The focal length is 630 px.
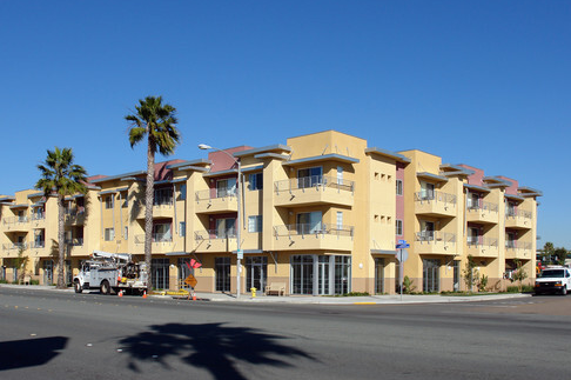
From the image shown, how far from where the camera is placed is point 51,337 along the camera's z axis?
14.8 meters

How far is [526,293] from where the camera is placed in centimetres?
5274

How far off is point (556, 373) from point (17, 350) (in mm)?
10103

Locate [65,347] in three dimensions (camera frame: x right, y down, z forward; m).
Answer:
(-4.61, 3.30, 12.96)

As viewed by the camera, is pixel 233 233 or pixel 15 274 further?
pixel 15 274

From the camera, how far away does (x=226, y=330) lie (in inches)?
650

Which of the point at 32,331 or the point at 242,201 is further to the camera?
the point at 242,201

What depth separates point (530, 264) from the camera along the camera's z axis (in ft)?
207

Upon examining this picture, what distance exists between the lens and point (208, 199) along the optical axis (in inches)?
1825

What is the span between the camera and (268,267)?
43.5m

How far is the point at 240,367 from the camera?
10468 mm

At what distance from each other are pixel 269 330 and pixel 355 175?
27712 mm

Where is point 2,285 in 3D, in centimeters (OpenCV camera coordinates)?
(-2870, 967, 6276)

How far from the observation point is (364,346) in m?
13.3

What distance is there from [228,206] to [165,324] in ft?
88.1

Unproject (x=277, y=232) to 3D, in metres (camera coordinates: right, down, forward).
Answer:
(-0.52, 2.85, 42.34)

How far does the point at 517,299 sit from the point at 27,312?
32417mm

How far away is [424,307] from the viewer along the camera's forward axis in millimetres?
31200

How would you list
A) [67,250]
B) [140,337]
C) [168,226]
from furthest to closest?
1. [67,250]
2. [168,226]
3. [140,337]

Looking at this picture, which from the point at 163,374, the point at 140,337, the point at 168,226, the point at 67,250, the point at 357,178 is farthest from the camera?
the point at 67,250

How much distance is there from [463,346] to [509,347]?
3.00 feet

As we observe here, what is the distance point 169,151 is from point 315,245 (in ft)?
41.5

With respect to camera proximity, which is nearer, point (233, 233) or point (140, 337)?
point (140, 337)
